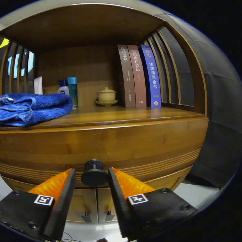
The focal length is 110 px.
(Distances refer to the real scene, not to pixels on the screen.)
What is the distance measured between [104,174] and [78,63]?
534 mm

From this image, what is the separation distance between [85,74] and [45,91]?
21.8cm

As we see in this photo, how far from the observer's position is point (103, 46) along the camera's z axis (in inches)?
17.41

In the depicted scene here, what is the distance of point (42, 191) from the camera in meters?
0.058

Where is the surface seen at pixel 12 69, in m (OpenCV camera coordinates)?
(-0.346, -0.219, 0.192)

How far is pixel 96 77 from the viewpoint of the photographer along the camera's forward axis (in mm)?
473

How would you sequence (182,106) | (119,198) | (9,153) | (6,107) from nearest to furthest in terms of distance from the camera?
1. (119,198)
2. (9,153)
3. (6,107)
4. (182,106)

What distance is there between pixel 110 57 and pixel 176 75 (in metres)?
0.342

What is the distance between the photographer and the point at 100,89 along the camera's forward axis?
49.1 cm

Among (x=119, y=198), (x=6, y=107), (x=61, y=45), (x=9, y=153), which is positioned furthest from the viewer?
(x=61, y=45)

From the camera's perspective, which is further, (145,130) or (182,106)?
(182,106)

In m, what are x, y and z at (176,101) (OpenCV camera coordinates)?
(0.183, -0.072, 0.323)

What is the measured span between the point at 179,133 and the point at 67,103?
0.272 m

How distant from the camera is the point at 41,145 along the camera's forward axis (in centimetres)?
11.7

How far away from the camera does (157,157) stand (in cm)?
16.6

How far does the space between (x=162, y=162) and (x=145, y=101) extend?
0.243m

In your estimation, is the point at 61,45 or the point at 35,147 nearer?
the point at 35,147

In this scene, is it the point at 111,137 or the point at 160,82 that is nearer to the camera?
the point at 111,137

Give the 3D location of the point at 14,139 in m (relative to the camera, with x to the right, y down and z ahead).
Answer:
(-0.153, 0.030, 0.102)

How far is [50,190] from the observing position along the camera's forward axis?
0.209 feet

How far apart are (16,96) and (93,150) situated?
10.70 inches

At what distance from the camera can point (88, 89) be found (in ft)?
1.565

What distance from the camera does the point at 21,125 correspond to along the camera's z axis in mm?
122
